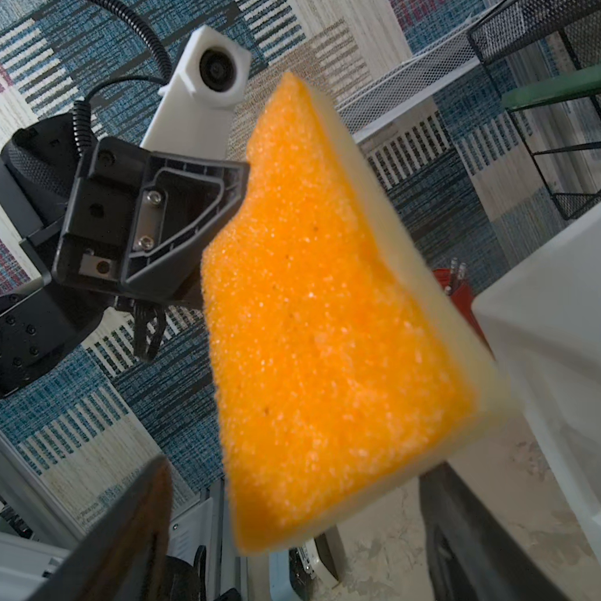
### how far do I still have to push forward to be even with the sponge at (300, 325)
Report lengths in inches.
0.6 in.

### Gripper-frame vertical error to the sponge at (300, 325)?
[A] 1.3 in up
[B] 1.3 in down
[A] 1.3 in up

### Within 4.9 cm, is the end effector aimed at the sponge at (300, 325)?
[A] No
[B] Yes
[B] Yes

